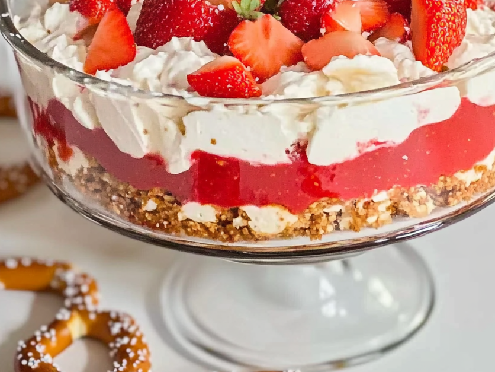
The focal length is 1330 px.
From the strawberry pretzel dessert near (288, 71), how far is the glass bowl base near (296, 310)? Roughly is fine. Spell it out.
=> Five inches
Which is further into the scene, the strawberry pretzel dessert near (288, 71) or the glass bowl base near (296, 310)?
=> The glass bowl base
